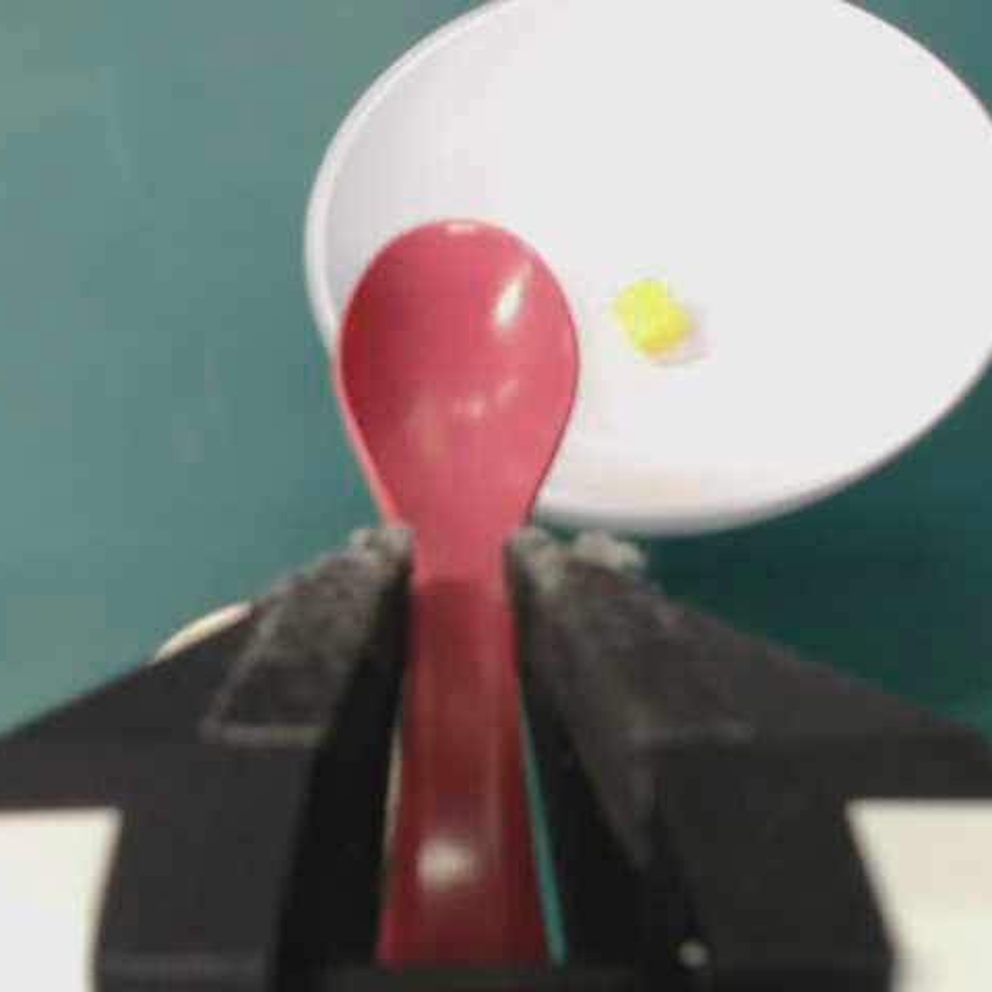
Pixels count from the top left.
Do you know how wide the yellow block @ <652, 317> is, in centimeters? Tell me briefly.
Around 1.5cm across.
